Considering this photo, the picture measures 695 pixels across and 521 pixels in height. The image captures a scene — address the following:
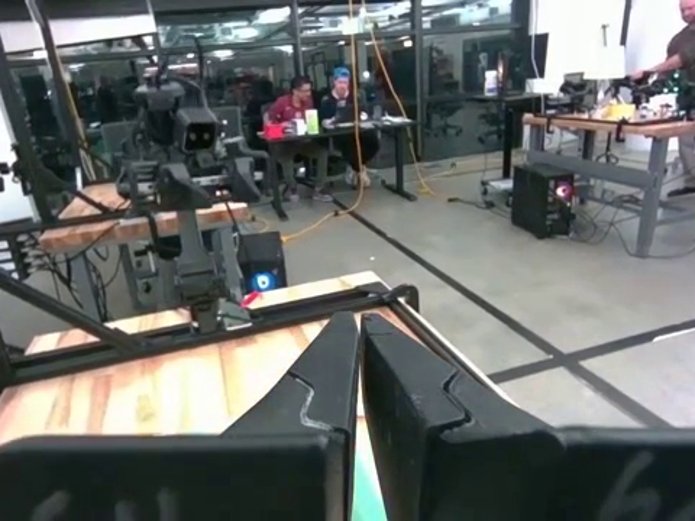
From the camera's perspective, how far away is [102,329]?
812mm

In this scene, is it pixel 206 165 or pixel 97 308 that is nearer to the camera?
pixel 206 165

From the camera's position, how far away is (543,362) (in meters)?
2.211

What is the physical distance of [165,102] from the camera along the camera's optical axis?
58.6 centimetres

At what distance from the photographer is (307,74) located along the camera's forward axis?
4701 millimetres

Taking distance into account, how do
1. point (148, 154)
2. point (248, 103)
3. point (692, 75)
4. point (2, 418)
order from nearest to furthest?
point (148, 154), point (2, 418), point (692, 75), point (248, 103)

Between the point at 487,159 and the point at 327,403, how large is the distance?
19.030ft

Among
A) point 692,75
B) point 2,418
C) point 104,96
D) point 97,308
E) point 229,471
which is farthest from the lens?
point 104,96

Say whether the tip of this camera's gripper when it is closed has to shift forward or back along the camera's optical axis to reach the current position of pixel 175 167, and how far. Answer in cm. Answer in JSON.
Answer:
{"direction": "forward", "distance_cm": 43.7}

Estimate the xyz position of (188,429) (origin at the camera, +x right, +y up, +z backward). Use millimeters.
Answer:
(-230, -245, -672)

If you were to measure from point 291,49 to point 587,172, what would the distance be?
2.929 metres

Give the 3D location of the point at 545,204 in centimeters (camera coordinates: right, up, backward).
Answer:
(144.7, 41.1, -354.6)

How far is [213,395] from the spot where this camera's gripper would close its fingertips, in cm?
69.8

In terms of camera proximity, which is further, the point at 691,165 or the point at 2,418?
the point at 691,165

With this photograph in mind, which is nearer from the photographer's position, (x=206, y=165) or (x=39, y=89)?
(x=206, y=165)

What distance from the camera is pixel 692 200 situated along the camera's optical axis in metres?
3.401

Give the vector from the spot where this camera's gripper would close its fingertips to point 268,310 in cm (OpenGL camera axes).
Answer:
(-16.9, -8.6, -86.7)

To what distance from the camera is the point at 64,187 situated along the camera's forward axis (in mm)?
1829

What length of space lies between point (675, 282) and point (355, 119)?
2978mm

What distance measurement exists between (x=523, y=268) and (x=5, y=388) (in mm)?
2977

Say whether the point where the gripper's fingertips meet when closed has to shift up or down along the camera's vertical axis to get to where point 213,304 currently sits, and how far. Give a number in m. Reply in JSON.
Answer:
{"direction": "down", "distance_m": 0.066}

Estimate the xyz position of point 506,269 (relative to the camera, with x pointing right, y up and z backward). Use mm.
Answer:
(1041, -61, -3180)

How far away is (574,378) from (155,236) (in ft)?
5.963

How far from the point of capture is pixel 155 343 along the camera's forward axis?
0.859 meters

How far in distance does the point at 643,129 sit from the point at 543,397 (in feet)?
6.441

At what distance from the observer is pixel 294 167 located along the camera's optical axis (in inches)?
193.33

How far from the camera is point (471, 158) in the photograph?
5480mm
